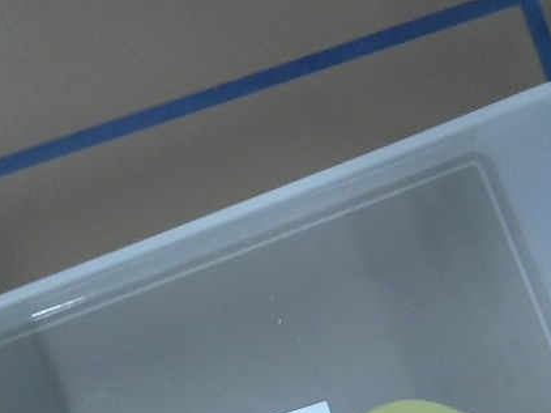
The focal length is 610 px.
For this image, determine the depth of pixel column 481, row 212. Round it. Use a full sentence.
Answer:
The camera's distance to pixel column 481, row 212 comes out to 0.31 meters.
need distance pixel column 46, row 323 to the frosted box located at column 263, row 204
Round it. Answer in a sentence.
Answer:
Going straight from pixel column 46, row 323 to the frosted box located at column 263, row 204 covers 0.17 meters.
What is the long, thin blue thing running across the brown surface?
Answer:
a strip of blue tape or a painted line
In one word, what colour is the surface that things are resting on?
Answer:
Brown
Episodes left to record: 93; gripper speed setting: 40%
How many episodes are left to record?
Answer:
93 episodes
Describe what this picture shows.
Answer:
A pale, translucent plastic container sits on a brown surface marked with a blue line, with a yellow-green rounded thing and a small white piece partly in view at the bottom edge.
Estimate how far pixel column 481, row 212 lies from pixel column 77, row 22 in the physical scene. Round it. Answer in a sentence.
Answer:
Pixel column 77, row 22 and pixel column 481, row 212 sit about 0.23 meters from each other.
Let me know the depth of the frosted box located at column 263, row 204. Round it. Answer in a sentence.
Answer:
From the viewpoint of this photo, the frosted box located at column 263, row 204 is 0.21 meters away.
